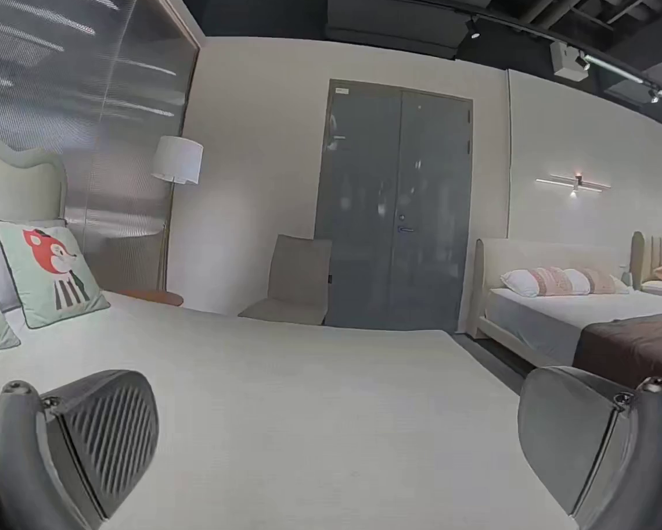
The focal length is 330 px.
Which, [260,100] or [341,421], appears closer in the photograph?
[341,421]

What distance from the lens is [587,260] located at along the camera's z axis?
109.34 inches

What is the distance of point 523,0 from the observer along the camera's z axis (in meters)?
2.368

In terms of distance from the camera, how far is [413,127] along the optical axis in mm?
2846

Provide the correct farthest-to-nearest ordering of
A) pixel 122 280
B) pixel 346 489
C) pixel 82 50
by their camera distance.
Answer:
pixel 122 280
pixel 82 50
pixel 346 489

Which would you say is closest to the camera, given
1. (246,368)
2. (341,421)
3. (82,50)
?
(341,421)

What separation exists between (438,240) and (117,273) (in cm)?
272.7

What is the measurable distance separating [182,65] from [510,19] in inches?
117.62

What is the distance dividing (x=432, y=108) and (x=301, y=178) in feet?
4.726

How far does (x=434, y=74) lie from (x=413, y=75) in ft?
0.719

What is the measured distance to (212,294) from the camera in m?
2.933

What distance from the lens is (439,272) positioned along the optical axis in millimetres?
3015

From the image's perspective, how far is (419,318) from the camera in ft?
10.059

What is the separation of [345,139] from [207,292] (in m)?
1.900

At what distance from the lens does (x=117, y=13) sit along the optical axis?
1.403m

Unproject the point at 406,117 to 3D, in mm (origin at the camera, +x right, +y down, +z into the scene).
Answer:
(718, -1377, 2833)

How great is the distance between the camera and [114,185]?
6.301ft

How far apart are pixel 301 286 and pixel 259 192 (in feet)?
3.995

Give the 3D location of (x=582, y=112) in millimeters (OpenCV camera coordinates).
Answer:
(2947, -1650, 2799)

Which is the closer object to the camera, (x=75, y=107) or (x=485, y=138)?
(x=75, y=107)

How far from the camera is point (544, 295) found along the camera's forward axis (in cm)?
238.2

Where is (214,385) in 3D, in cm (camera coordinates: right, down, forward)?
(-29.4, 31.4, 78.5)

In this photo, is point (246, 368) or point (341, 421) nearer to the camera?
point (341, 421)
